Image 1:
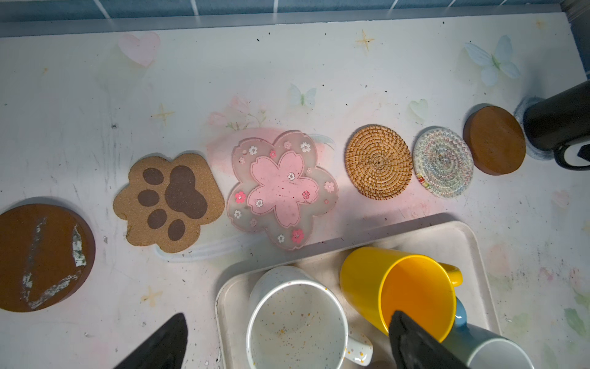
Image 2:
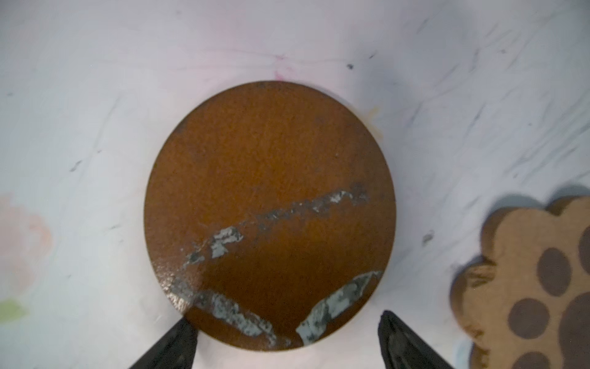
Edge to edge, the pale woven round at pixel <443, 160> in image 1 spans 11 cm.
